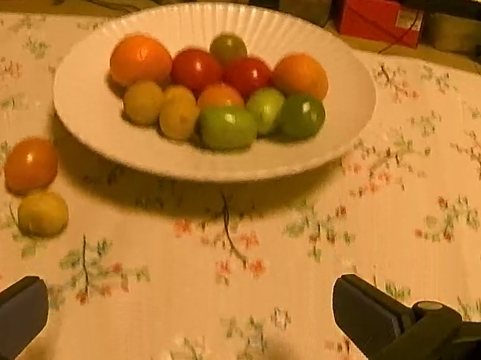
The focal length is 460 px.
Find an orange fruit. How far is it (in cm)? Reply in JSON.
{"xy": [137, 59], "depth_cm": 28.3}
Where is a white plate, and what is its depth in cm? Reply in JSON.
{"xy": [89, 109], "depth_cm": 27.5}
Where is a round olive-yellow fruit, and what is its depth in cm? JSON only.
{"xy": [41, 215], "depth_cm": 23.2}
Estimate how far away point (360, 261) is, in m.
0.224
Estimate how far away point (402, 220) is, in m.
0.243
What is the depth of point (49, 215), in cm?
23.3
